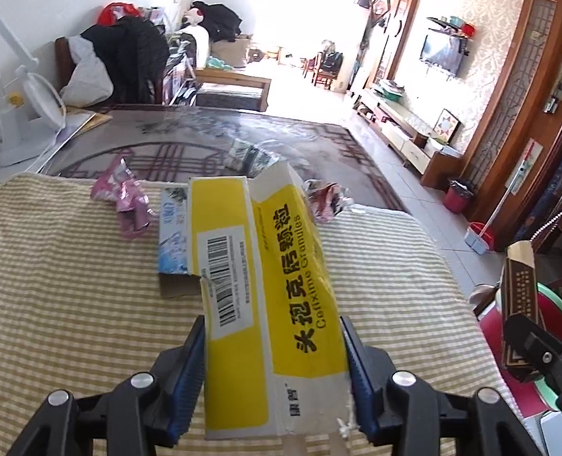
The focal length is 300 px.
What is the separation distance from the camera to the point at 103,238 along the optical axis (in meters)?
0.326

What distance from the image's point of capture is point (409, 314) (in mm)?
340

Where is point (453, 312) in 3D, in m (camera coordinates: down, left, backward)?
(0.114, -0.243, -0.356)

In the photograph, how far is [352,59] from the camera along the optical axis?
4.385 metres

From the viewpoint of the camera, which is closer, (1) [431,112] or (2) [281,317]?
(2) [281,317]

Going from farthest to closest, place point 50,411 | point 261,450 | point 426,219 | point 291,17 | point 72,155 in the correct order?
point 291,17 > point 426,219 > point 72,155 > point 261,450 > point 50,411

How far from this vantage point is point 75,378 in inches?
7.63

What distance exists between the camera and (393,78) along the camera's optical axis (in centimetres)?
359.4

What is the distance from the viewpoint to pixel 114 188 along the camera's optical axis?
1.229 feet

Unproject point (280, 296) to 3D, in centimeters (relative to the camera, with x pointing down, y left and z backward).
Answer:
(2.5, 0.0, -10.5)

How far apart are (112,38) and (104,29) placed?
49mm

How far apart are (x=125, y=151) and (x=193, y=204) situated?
1.519 ft

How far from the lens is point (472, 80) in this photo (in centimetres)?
223.1

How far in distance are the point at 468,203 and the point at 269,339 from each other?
2.676 metres

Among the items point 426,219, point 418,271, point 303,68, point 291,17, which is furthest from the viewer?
point 303,68

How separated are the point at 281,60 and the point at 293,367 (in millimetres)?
5404

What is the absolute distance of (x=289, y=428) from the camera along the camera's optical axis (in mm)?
80

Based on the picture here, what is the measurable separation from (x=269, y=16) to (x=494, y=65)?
3521 millimetres

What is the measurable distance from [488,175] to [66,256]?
2.706 meters

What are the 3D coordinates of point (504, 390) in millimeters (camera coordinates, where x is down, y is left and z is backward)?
(203, -292, -261)

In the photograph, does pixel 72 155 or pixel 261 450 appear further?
pixel 72 155

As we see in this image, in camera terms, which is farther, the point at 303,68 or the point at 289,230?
the point at 303,68

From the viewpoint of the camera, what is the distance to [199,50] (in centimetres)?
200.2
